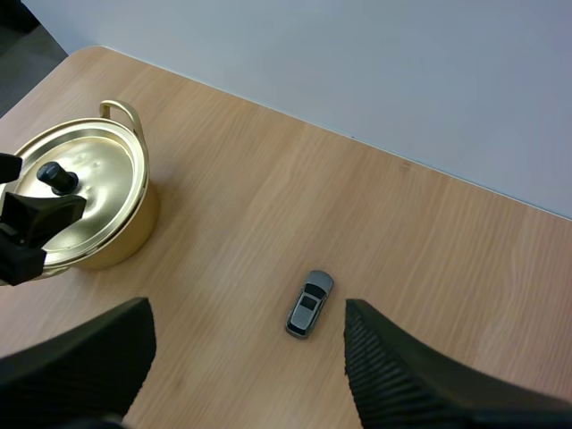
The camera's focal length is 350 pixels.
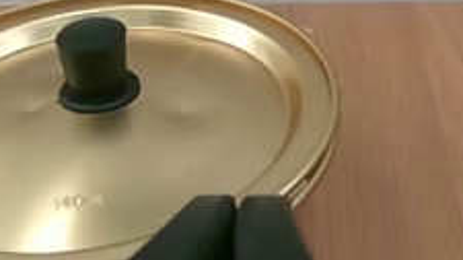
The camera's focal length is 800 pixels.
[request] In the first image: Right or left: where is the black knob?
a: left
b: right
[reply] a
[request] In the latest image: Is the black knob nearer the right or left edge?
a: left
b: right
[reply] a
